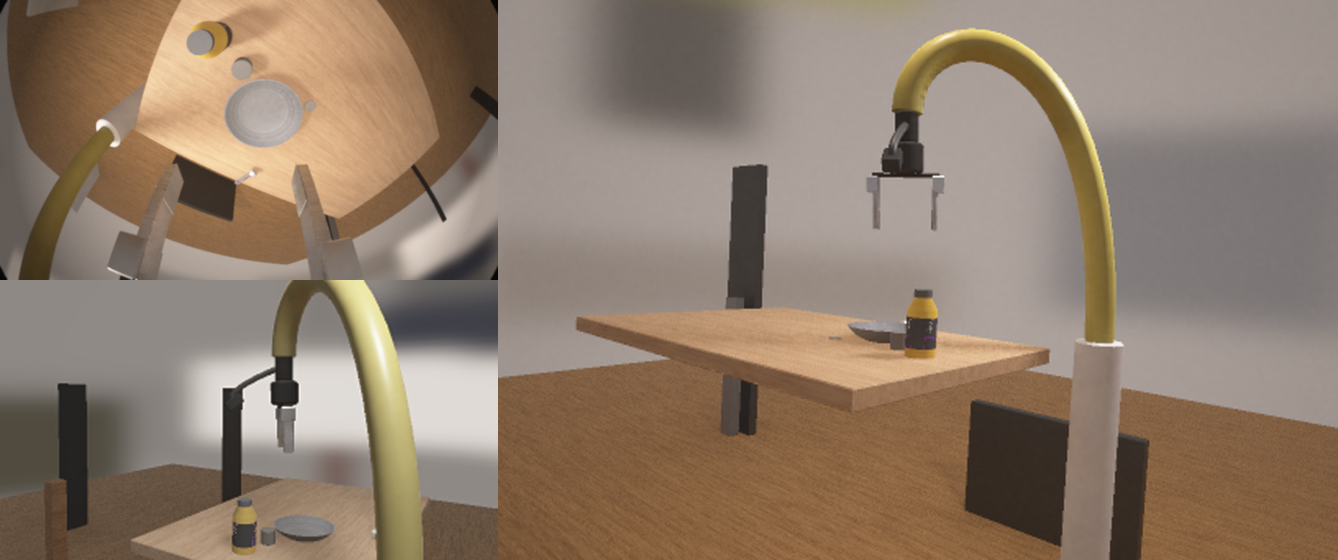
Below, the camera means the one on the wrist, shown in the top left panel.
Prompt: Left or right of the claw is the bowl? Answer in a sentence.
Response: To center on the bowl, the arm must translate right.

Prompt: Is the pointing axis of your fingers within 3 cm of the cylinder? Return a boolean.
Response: false

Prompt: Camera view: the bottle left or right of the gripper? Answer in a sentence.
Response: To center on the bottle, the arm must translate left.

